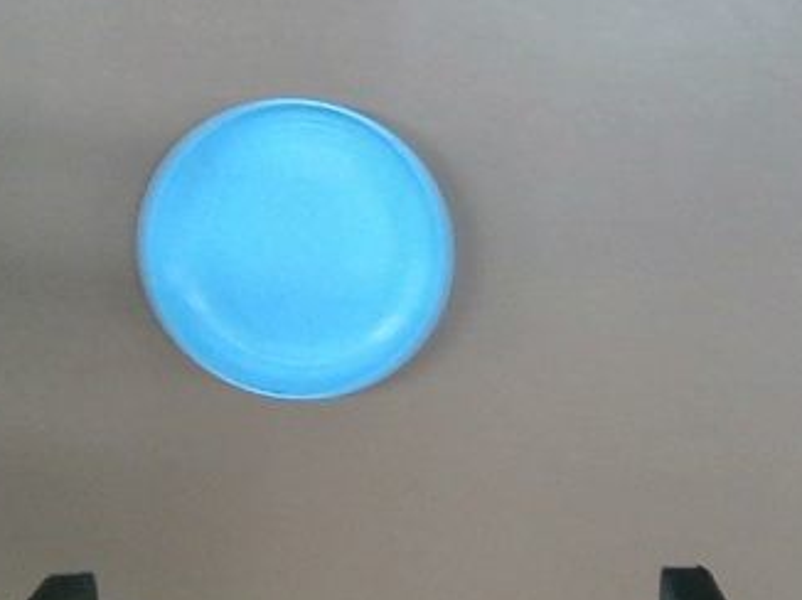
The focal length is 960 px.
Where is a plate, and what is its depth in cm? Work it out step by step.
Position in the image: (293, 229)
Opposite edges: (138, 249), (451, 249)
Size in the image = 451 - 138 = 313 px
Real size ≈ 20.1 cm
Depth = focal length × real size / size in the image = 960 × 20.1 / 313 = 61.6 cm
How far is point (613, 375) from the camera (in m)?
0.649
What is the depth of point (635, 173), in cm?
62.1
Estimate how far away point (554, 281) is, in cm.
63.7
